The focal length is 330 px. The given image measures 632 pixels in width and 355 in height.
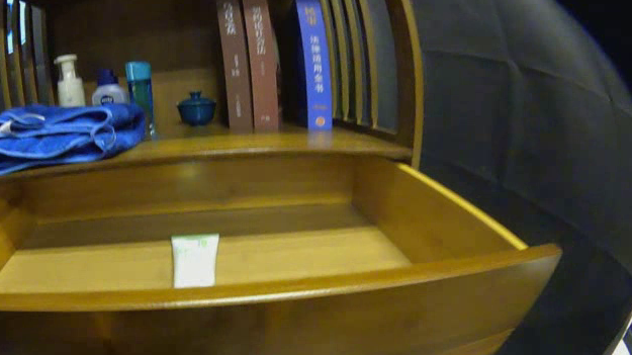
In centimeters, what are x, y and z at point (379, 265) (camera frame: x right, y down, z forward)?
(7.1, 9.9, 33.5)

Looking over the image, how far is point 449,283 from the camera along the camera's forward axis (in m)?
0.160

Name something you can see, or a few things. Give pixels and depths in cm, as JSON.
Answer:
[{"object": "countertop", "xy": [245, 145], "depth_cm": 35.9}, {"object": "white tube", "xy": [194, 261], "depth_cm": 28.9}, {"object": "wooden drawer", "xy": [198, 330], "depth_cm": 12.0}, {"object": "folded blue towel", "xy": [63, 135], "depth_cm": 27.1}, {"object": "little blue lidded bowl", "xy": [196, 109], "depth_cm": 50.9}]

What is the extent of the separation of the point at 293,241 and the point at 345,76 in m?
0.340

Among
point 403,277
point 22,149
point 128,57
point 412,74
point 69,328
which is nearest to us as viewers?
point 69,328

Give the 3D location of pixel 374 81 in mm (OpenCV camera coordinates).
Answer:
(94, -159, 459)

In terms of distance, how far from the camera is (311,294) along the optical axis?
0.133 m

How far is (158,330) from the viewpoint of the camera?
113 mm

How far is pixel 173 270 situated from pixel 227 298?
0.186 m

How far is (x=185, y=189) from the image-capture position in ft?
1.319

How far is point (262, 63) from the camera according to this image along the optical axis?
0.485 metres

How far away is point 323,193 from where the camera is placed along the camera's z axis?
470mm

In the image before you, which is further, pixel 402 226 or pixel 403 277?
pixel 402 226

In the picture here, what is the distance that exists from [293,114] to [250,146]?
26.1 centimetres

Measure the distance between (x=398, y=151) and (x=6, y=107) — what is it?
0.535 meters

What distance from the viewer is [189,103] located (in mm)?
503

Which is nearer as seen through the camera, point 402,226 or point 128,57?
point 402,226

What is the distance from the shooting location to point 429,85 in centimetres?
93.6
